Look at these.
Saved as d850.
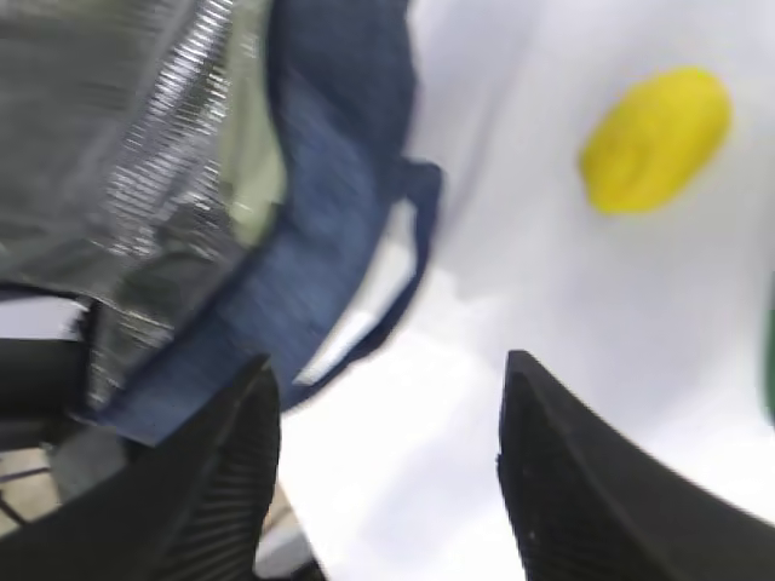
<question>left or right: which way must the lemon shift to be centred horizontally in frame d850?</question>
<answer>left</answer>
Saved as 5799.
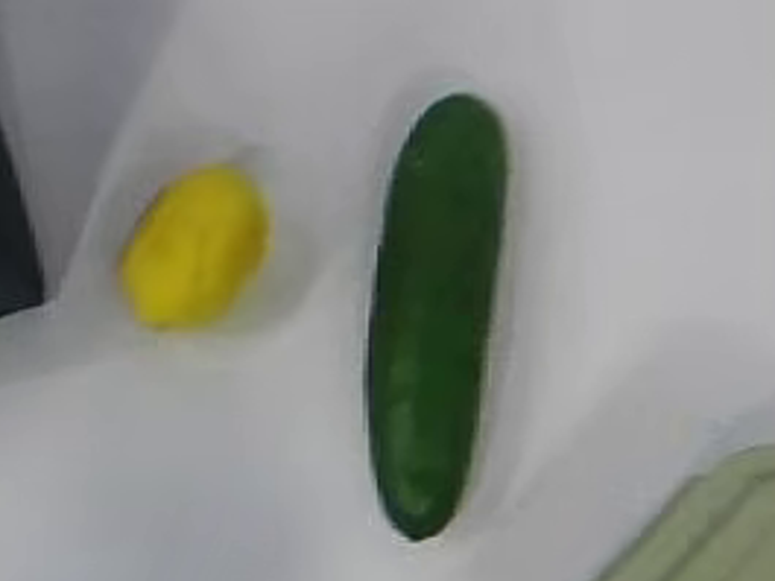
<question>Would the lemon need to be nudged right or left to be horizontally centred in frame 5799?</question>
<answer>right</answer>
